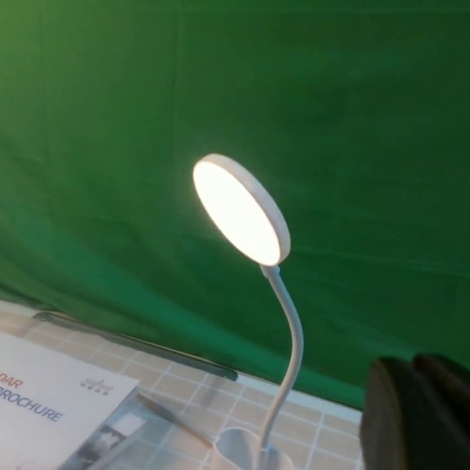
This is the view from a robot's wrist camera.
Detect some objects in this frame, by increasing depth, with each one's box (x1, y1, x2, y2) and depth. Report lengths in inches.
- white desk lamp: [193, 154, 304, 470], 14.3 in
- grey cable: [138, 393, 215, 447], 25.5 in

